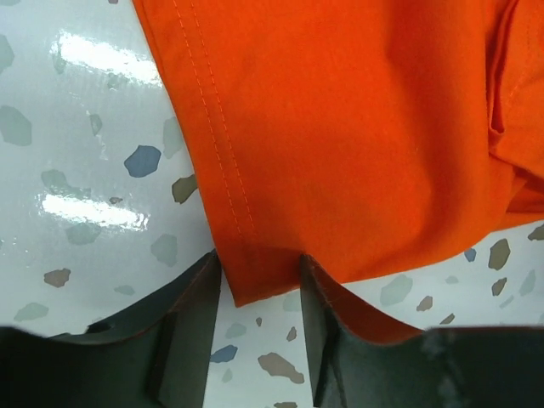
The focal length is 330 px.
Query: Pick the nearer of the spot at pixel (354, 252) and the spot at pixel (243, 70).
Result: the spot at pixel (243, 70)
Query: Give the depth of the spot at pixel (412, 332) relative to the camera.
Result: 7 cm
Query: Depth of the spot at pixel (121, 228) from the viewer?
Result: 14 cm
